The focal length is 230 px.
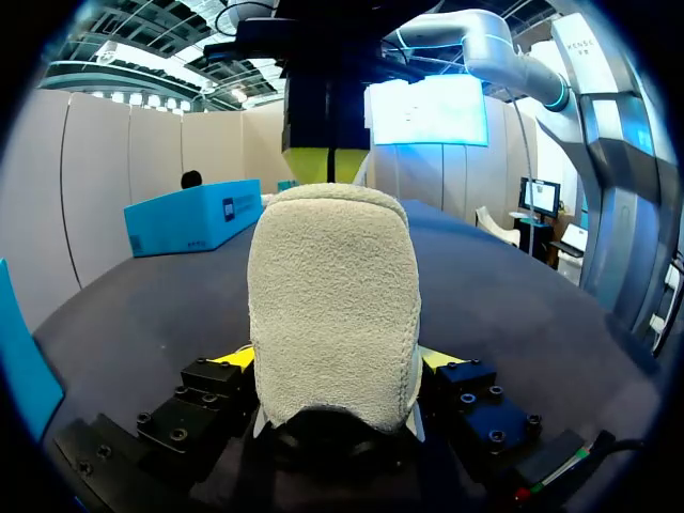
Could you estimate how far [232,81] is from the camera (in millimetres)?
3578

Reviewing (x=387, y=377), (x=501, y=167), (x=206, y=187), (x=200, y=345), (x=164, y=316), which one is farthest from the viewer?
(x=501, y=167)

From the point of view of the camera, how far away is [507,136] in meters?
1.682

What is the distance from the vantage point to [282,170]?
2.380m

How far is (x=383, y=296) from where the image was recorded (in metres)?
0.063

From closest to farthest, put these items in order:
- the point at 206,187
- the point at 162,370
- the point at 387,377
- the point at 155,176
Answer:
the point at 387,377 < the point at 162,370 < the point at 206,187 < the point at 155,176

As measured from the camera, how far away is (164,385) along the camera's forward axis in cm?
11.5

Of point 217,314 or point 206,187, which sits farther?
point 206,187

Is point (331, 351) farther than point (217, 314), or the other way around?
point (217, 314)

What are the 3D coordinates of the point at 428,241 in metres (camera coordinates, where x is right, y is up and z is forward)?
(0.174, 0.041, 0.425)

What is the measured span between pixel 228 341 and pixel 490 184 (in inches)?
100.02

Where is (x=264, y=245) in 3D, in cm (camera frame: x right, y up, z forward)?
(-2.3, 0.5, 6.6)

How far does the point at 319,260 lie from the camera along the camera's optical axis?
6.3cm

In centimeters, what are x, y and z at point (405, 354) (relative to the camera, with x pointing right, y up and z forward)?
(1.9, -2.8, 6.2)

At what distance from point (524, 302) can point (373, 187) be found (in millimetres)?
2267

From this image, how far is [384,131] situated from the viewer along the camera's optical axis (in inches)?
70.37

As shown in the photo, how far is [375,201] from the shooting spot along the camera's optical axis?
66mm

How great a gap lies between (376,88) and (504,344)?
226.5 cm

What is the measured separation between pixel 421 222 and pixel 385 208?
556 mm

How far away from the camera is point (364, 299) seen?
6.3 centimetres

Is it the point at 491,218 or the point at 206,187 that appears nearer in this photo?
the point at 206,187

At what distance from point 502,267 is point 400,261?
330 mm

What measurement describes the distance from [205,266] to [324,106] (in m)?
0.347
